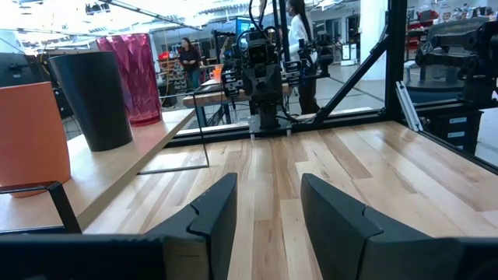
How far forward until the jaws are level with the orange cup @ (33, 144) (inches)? Roughly 4.6 in ahead of the tips.
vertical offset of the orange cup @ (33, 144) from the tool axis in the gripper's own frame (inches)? You'd move 1.0 in down.
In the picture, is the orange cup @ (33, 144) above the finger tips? Yes.
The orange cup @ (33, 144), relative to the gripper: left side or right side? Going by the photo, left.
